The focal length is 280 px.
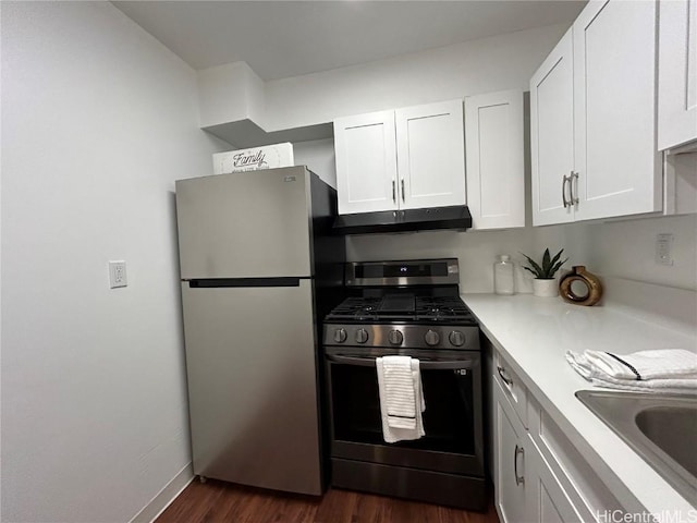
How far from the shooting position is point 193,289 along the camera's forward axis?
5.15 feet

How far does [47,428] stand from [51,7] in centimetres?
162

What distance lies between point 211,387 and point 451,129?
6.63 feet

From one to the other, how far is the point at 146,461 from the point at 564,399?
5.97 ft

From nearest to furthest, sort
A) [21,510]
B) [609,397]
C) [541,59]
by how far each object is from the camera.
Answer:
[609,397]
[21,510]
[541,59]

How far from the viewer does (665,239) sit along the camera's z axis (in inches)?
43.5

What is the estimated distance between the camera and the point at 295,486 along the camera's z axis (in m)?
1.48

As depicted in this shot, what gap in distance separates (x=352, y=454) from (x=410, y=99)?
2.14m

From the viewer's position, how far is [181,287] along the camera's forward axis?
1.62 meters

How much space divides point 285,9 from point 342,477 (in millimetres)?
2442

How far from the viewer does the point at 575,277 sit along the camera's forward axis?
156 cm

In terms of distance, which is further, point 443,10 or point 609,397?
point 443,10

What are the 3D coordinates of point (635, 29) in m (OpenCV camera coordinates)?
(0.82, -0.66, 0.80)

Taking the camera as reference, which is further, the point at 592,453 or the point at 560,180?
the point at 560,180

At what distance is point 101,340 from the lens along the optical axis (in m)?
1.22

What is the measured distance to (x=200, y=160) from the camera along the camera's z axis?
1889mm

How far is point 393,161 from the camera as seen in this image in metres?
1.74

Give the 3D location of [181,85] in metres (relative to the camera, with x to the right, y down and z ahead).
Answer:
(-1.04, -1.10, 1.75)

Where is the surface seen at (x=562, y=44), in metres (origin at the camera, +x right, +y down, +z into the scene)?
(0.89, -0.91, 1.17)

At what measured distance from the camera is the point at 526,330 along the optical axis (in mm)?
1135

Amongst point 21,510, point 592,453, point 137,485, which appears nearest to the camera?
point 592,453

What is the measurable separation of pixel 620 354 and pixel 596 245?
96 centimetres

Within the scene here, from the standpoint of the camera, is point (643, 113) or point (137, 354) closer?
point (643, 113)
